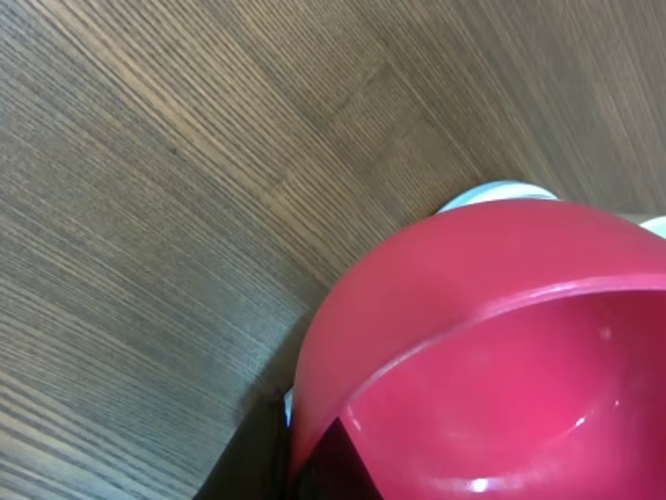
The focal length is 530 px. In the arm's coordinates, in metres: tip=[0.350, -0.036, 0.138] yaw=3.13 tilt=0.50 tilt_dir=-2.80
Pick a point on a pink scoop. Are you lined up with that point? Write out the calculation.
Pink scoop: at (562, 378)
Where the gripper would land: (131, 223)
Offset right in the image ≈ 0.066 m
Offset up in the image ≈ -0.005 m
Image right, in the arm's axes = (cos(yaw), sin(yaw)) = (cos(3.13), sin(3.13)) = (-1.000, 0.012)
Image up, in the arm's axes = (-sin(yaw), cos(yaw)) = (-0.012, -1.000)
Move = offset right × image right + offset up × image up = 0.066 × (-1.000, 0.012) + (-0.005) × (-0.012, -1.000) = (-0.066, 0.006) m
Goal = tip + move = (0.350, -0.036) + (-0.066, 0.006) = (0.284, -0.030) m
Length of the move = √((-0.066)² + 0.006²) = 0.066 m
Lined up (within 0.02 m)? 0.066 ≥ 0.02, so no
